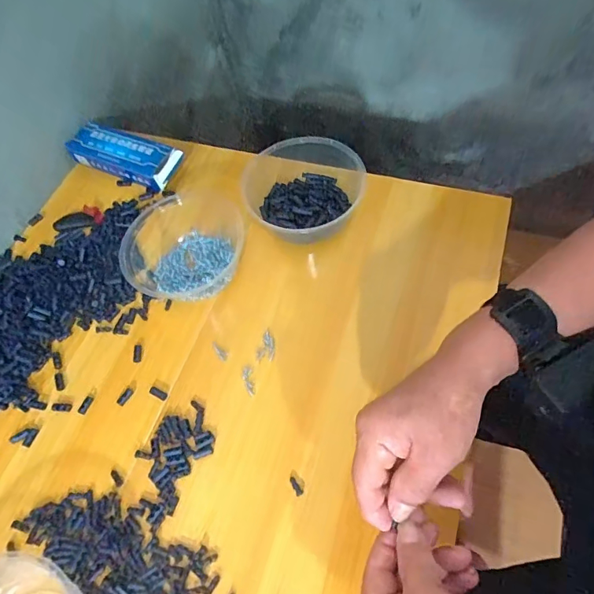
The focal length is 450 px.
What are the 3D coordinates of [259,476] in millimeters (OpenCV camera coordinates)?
(-34, 165, 423)

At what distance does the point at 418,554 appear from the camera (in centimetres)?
30.2

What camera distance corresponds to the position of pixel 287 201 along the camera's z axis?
0.534m

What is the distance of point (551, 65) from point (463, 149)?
0.828 ft

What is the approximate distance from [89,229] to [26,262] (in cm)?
8.0

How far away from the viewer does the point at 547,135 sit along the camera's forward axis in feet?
3.033

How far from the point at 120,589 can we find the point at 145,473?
9.1cm

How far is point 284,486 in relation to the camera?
0.418 meters

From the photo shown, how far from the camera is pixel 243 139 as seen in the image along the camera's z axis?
3.142 feet

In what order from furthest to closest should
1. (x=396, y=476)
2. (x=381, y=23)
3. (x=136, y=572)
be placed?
(x=381, y=23), (x=136, y=572), (x=396, y=476)

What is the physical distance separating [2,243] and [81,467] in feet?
1.054

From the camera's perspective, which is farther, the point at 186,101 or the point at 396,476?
the point at 186,101

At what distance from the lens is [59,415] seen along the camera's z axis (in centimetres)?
47.3

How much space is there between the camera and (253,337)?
48.7cm

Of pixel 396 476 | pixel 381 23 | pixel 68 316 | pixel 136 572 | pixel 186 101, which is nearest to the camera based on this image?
pixel 396 476

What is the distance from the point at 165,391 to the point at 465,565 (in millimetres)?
309

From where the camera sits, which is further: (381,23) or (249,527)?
(381,23)

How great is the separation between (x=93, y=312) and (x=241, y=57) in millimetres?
628

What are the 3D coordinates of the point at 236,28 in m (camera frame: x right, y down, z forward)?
(-0.113, -0.506, 0.843)

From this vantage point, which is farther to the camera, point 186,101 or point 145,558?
point 186,101

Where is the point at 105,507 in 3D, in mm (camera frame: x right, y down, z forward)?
(-174, 192, 426)

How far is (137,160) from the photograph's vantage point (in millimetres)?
592

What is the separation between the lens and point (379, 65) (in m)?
0.850
